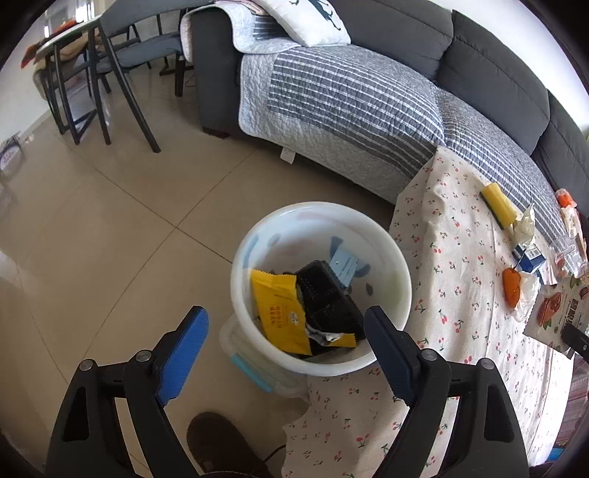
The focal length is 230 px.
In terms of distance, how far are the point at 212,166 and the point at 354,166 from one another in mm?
439

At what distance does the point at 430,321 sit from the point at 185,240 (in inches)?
21.38

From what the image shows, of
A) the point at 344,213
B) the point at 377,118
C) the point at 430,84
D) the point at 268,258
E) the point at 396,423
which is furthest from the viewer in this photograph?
the point at 430,84

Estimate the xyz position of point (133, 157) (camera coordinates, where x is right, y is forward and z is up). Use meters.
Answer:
(-0.589, 0.661, 0.343)

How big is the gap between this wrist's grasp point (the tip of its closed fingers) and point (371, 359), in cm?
10.5

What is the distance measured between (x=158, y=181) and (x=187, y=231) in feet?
0.790

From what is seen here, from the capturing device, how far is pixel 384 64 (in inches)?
17.99

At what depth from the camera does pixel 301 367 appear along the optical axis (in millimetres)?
166

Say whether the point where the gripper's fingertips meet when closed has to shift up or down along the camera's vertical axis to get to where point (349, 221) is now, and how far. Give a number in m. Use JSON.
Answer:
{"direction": "up", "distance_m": 0.066}

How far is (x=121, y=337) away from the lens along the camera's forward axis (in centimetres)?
38.9

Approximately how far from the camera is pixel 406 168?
462mm

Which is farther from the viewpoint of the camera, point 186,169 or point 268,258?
point 186,169

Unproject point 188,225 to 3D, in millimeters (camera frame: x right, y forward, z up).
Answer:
(-265, 558, 61)

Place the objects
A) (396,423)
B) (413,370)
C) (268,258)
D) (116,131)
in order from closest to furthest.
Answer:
1. (413,370)
2. (396,423)
3. (268,258)
4. (116,131)

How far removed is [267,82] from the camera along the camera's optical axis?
18.04 inches

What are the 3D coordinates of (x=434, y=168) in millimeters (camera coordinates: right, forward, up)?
(256, 317, 140)

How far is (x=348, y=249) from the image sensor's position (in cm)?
29.5

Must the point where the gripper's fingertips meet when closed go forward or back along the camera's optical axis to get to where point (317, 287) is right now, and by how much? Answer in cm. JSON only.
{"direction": "forward", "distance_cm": 11.5}

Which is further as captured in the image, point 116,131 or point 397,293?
point 116,131

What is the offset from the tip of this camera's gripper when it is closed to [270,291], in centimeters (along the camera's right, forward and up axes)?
(-2.0, 12.3, -1.5)

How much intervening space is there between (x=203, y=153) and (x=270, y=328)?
66.5cm

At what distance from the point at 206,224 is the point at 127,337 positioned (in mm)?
357

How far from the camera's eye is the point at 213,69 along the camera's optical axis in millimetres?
492

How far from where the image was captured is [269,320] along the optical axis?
0.264 meters

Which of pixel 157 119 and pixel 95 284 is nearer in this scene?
pixel 95 284

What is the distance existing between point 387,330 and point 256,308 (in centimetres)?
19.3

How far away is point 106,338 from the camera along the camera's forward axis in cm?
37.7
